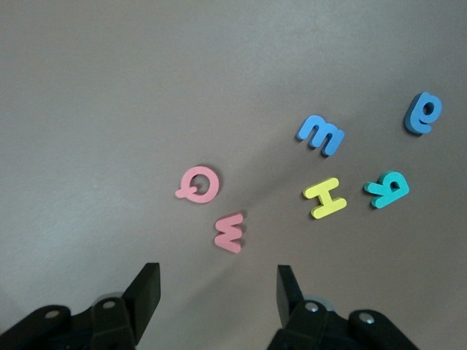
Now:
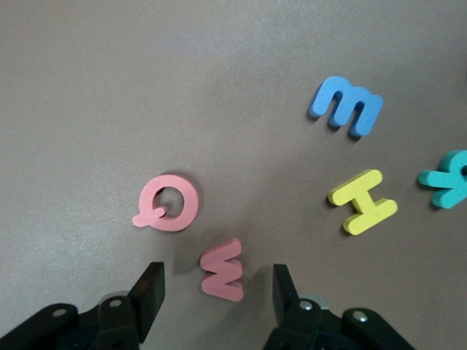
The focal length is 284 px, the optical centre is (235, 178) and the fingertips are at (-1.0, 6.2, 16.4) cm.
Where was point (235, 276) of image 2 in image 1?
[236, 236]
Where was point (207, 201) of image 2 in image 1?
[224, 186]
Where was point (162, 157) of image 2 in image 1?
[198, 154]
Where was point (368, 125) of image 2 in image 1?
[333, 149]
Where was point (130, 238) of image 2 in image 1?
[172, 204]
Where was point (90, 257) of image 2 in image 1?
[143, 214]
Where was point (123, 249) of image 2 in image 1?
[166, 211]
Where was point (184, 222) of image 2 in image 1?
[208, 198]
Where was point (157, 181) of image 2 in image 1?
[194, 169]
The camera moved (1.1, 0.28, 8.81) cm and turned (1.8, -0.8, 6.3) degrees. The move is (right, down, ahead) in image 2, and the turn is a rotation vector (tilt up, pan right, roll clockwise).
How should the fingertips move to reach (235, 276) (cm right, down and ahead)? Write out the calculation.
In image 1: (236, 236)
Lens distortion: small
Without the rotation = (236, 236) rotated by (-1.8, 0.8, -6.3) degrees = (247, 245)
Shift in y = 245 − 276 = -31 px
Pixels from centre = 245 − 178 = 67 px
Depth = (focal length × move down − pixels from centre × move ahead) / shift = (284 × 0.28 − 67 × 8.81) / (-31) = (79.52 − 590.27) / (-31) = -510.75 / (-31) = 16.5 cm
Right of the camera = (x − centre x) × depth / focal length = (235 − 235) × 16.5 / 284 = 0.0 cm
Down from the camera = (y − centre y) × depth / focal length = (276 − 178) × 16.5 / 284 = 5.7 cm
From the fingertips = (right, down, depth) − fingertips = (0.0, 5.7, 16.5) − (-1.0, 6.2, 16.4) = (1.0, -0.5, 0.1) cm
Between the fingers? yes
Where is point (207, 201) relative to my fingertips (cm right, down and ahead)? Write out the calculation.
In image 1: (224, 186)
Lens distortion: small
Without the rotation = (224, 186) rotated by (-1.8, 0.8, -6.3) degrees = (229, 196)
Shift in x = 229 − 207 = 22 px
Pixels from centre = 229 − 235 = -6 px
Depth = (focal length × move right − pixels from centre × move ahead) / shift = (284 × 1.1 − (-6) × 8.81) / 22 = (312.4 − (-52.86)) / 22 = 365.26 / 22 = 16.6 cm
Right of the camera = (x − centre x) × depth / focal length = (207 − 235) × 16.6 / 284 = -1.6 cm
Down from the camera = (y − centre y) × depth / focal length = (201 − 178) × 16.6 / 284 = 1.3 cm
From the fingertips = (right, down, depth) − fingertips = (-1.6, 1.3, 16.6) − (-1.0, 6.2, 16.4) = (-0.6, -4.9, 0.2) cm
Between the fingers? no
